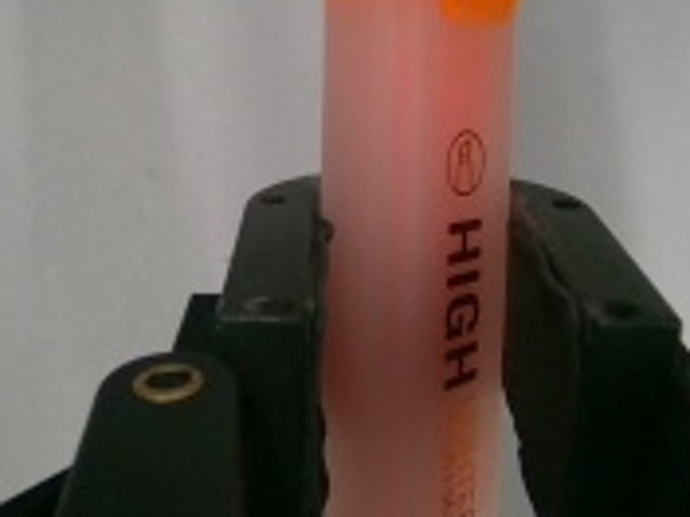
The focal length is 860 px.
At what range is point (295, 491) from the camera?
71 mm

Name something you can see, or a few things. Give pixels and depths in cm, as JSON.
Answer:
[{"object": "flat-sided plastic highlighter pen", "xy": [417, 303], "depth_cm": 7.9}]

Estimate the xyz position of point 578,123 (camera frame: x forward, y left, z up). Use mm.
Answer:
(195, -53, 31)

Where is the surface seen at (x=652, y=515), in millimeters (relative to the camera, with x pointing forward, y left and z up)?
(72, -25, -21)

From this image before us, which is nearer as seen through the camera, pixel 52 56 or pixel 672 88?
pixel 52 56

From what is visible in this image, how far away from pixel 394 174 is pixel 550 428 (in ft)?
0.085

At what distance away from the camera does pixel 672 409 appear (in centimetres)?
6.8

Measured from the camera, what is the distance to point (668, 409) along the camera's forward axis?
68 millimetres

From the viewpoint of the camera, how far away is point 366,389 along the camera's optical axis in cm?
8.2

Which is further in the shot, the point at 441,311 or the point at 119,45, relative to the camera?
the point at 119,45

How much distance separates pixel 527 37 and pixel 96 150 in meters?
0.100

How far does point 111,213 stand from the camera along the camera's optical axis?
0.163 m

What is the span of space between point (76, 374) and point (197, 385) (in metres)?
0.101

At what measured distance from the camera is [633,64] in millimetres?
201

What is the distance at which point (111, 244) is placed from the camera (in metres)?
0.163

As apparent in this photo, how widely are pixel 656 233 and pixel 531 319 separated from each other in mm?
130

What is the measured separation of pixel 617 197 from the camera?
0.642 ft
